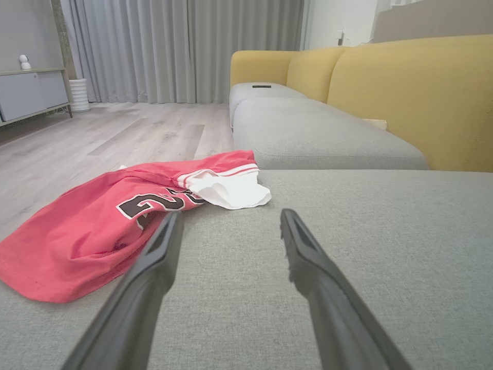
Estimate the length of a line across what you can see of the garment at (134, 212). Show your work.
Physical span ≈ 38.6 cm
Edge pixels: (3, 280), (252, 153)
Apparent span = sqrt((252 - 3)^2 + (280 - 153)^2) = 280 px
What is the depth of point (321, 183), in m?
0.444
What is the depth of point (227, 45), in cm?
342.8
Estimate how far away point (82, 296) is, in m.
0.241
